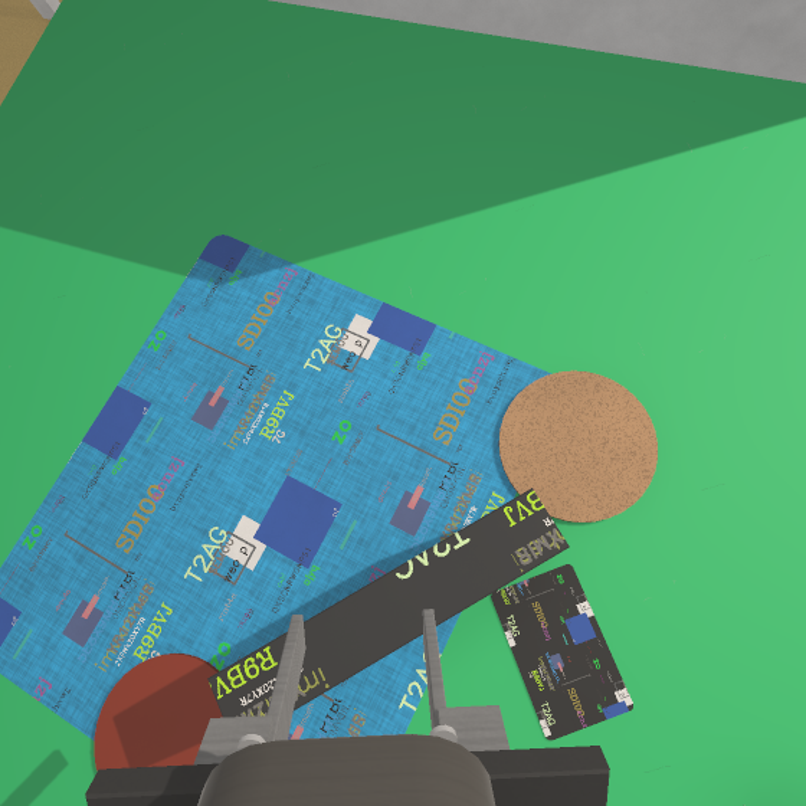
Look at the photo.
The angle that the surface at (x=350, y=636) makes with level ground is 0°.
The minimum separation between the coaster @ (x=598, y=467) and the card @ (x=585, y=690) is 2.6 cm.
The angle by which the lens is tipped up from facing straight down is 17°.
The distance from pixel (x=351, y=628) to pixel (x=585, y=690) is 15.4 cm.
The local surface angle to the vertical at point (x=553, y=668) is 90°.
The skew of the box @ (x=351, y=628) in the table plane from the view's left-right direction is 29°.
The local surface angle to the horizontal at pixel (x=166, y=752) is 0°.
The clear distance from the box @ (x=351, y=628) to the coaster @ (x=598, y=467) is 0.5 cm.
